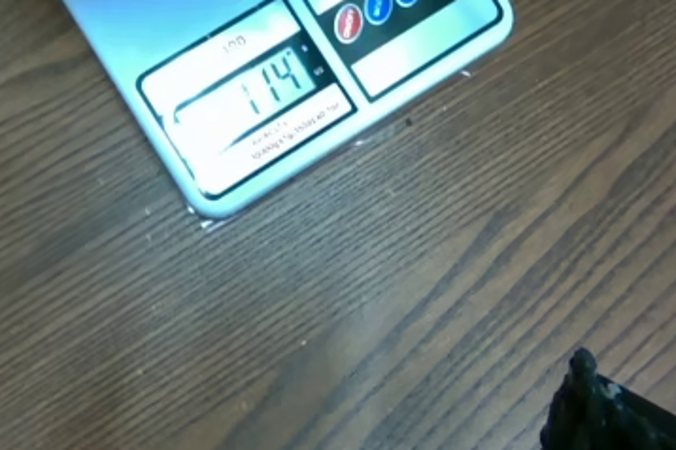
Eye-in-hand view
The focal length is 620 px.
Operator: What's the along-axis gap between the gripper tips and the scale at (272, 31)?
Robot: Around 6.6 inches to go.
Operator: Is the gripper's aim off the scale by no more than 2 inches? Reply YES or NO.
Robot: YES
